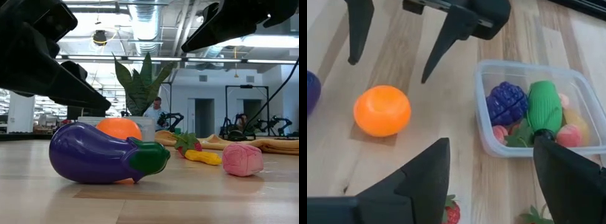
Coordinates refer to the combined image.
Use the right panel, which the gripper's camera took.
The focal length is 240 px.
Left of the end effector or right of it, where's the fruit seen at column 382, row 109?
left

Robot self-check: advance 60 mm in gripper direction; still short of the fruit seen at column 382, row 109? Return a boolean.
true

